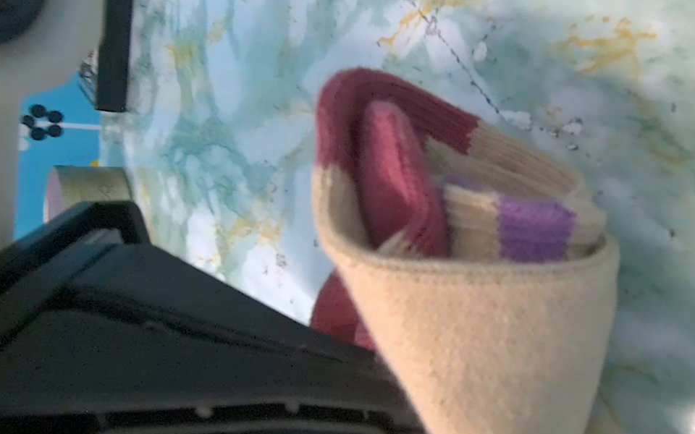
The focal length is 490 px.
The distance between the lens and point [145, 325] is 11.5 cm.
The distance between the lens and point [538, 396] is 7.2 cm.
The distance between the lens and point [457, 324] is 7.2 cm.
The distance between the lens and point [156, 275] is 12.4 cm.
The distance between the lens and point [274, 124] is 23.5 cm.
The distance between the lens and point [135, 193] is 43.8 cm.
